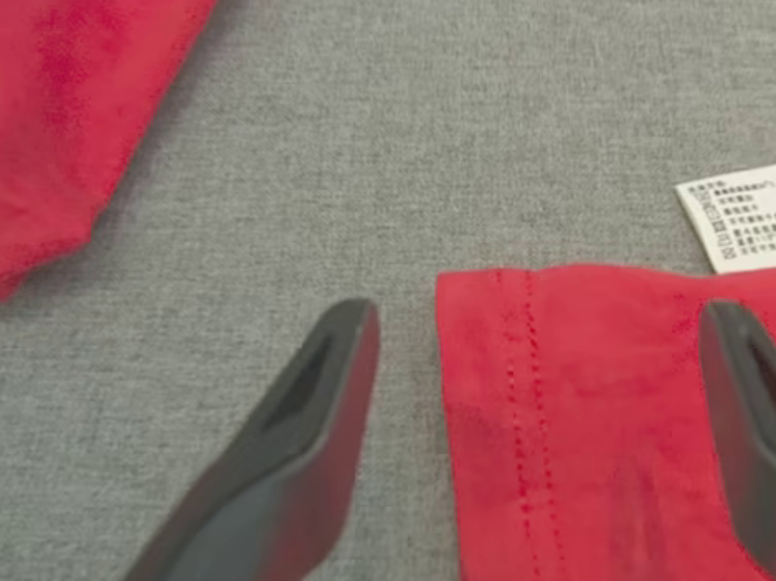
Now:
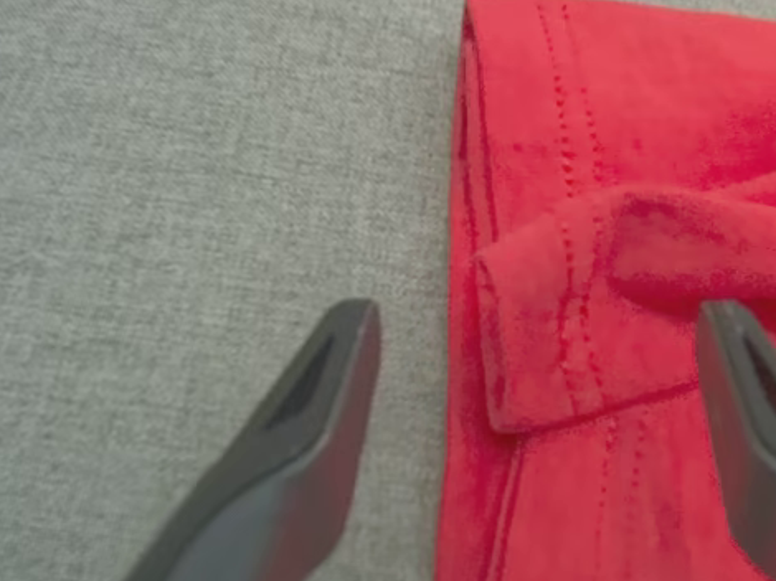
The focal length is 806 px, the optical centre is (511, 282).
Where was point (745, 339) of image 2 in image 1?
on the gripper
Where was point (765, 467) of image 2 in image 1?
on the gripper
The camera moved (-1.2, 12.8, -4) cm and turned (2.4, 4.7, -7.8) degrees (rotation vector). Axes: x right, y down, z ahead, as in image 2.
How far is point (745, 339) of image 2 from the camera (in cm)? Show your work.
Same point in image 1: it moves with the camera, so can't triangulate
Depth: about 9.8 cm
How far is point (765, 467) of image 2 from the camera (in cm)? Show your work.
Same point in image 1: it moves with the camera, so can't triangulate
Depth: about 8.3 cm
